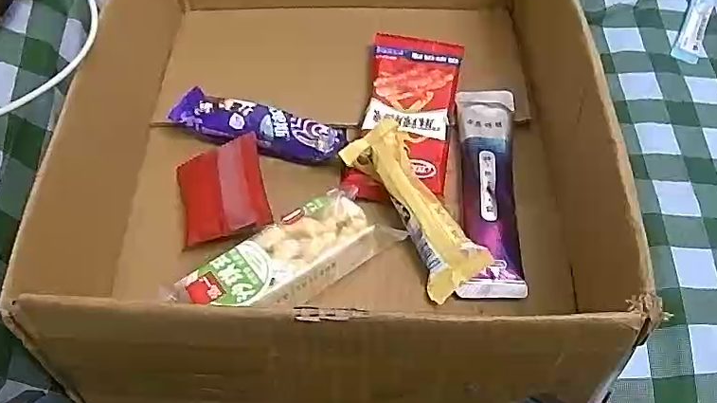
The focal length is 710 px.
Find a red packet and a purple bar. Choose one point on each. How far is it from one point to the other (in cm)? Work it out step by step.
Red packet: at (224, 199), depth ≈ 41.5 cm
Purple bar: at (258, 128), depth ≈ 44.7 cm
Gap across the image ≈ 5.0 cm
Depth gap = 44.7 - 41.5 = 3.2 cm
Distance = √(gap across the image² + depth gap²) = √(5.0² + 3.2²) = 5.9 cm
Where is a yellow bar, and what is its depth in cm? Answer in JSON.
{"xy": [423, 216], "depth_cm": 38.3}
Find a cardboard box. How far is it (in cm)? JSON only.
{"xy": [329, 354], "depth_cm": 29.0}
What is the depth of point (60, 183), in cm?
34.8
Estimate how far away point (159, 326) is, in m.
0.286
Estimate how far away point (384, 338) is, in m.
0.277
